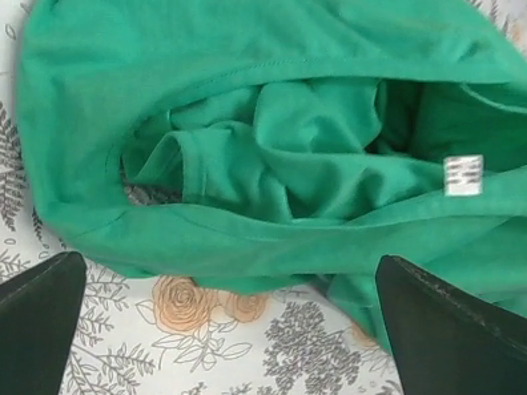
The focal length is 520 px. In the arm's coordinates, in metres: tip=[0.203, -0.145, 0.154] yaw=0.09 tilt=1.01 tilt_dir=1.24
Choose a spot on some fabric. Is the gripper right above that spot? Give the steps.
Fabric: at (296, 89)
Where the gripper would land: (115, 246)
Gap right in the image ≈ 0.077 m
Gap up in the image ≈ 0.072 m
Image right, in the arm's axes = (cos(yaw), sin(yaw)) = (cos(0.09), sin(0.09)) = (0.996, 0.090)
Image up, in the arm's axes = (-sin(yaw), cos(yaw)) = (-0.090, 0.996)
Move = gap right × image right + gap up × image up = 0.077 × (0.996, 0.090) + 0.072 × (-0.090, 0.996) = (0.070, 0.079) m
Goal = tip + move = (0.203, -0.145) + (0.070, 0.079) = (0.273, -0.066) m
Distance to move = √(0.070² + 0.079²) = 0.106 m
Lined up (within 0.02 m)? 0.106 ≥ 0.02, so no
